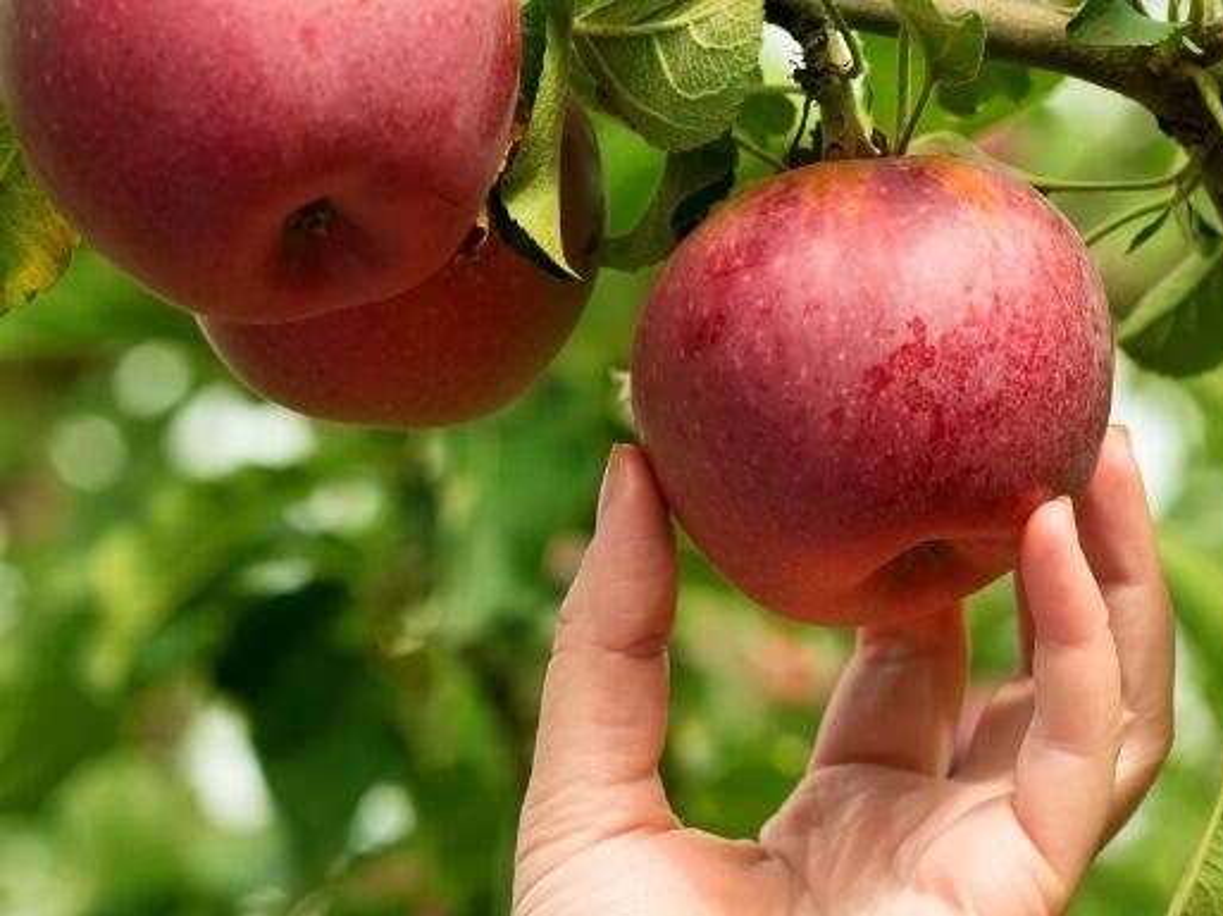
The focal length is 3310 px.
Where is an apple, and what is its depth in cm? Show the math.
Location: (871, 382)
Opposite edges: (685, 525), (1071, 230)
Apparent span = sqrt((1071 - 685)**2 + (525 - 230)**2) = 486 px
True span ~ 8.3 cm
Depth = focal length * true span / apparent span = 3310 * 8.3 / 486 = 56.5 cm
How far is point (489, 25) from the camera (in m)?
0.530
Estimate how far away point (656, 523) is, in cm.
60.6
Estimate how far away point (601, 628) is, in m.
0.622
